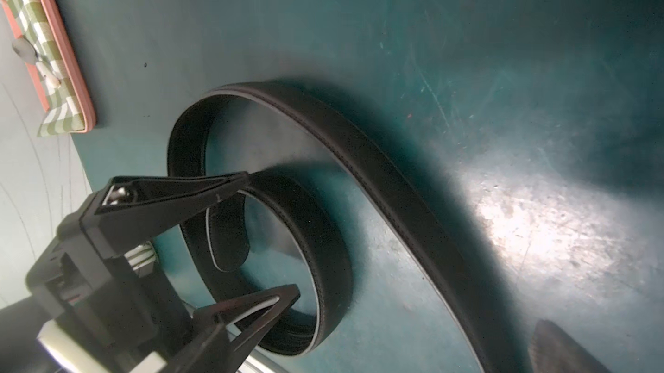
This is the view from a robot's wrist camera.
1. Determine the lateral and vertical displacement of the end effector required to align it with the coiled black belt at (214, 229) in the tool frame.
5.6 in left and 3.3 in down
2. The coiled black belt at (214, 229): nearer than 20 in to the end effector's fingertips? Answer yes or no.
yes
